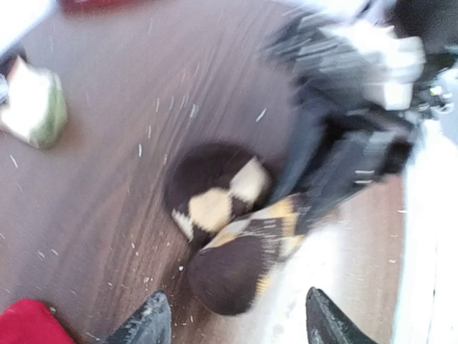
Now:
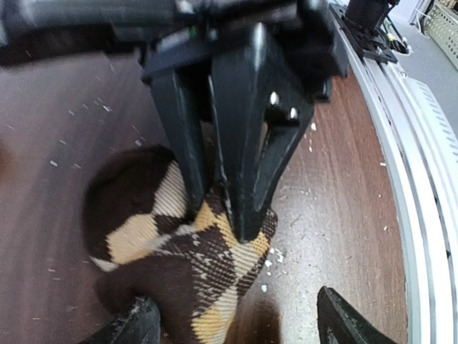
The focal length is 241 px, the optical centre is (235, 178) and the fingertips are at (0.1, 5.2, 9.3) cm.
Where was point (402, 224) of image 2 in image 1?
[403, 261]
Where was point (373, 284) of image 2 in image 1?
[374, 300]
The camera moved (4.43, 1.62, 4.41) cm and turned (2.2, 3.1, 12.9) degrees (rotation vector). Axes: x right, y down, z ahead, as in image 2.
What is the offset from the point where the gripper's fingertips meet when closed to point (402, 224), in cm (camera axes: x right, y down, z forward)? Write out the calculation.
Same point in image 1: (403, 261)
Lens distortion: too large to triangulate
Estimated depth ≈ 15.1 cm
Right of the camera ≈ 12.7 cm
Down from the camera ≈ 3.5 cm
Offset = (right, down, depth) − fingertips = (12.7, 3.5, 15.1) − (0.1, 5.2, 9.3) = (12.6, -1.7, 5.8) cm
Between the fingers? no
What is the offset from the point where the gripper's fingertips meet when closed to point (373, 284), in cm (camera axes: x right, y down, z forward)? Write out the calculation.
Same point in image 1: (374, 300)
Lens distortion: too large to triangulate
Estimated depth ≈ 12.9 cm
Right of the camera ≈ 8.9 cm
Down from the camera ≈ 6.8 cm
Offset = (right, down, depth) − fingertips = (8.9, 6.8, 12.9) − (0.1, 5.2, 9.3) = (8.8, 1.6, 3.6) cm
Between the fingers? no
